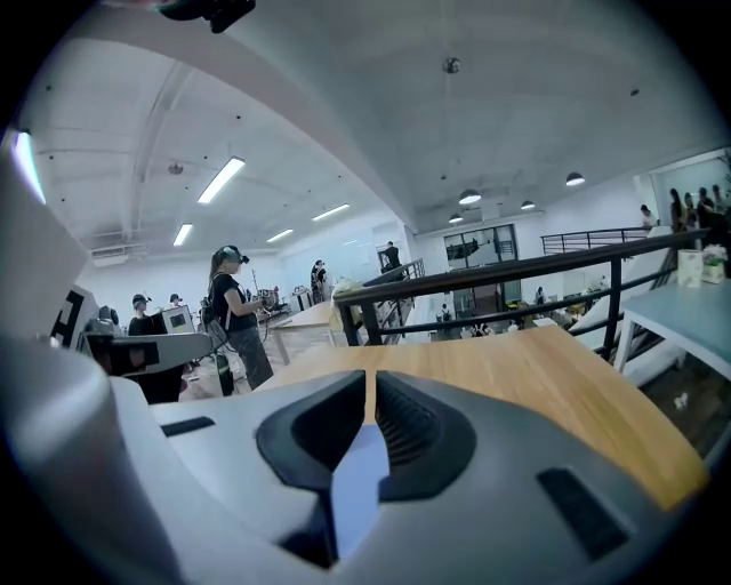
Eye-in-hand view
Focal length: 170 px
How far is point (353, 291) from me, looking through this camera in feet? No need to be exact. 3 feet.
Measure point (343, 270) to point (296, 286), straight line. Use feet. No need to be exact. That's roughly 6 feet.
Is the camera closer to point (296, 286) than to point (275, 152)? Nope
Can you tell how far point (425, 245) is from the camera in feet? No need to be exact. Its depth is about 21 feet.
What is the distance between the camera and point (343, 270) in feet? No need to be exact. Depth: 18 feet.
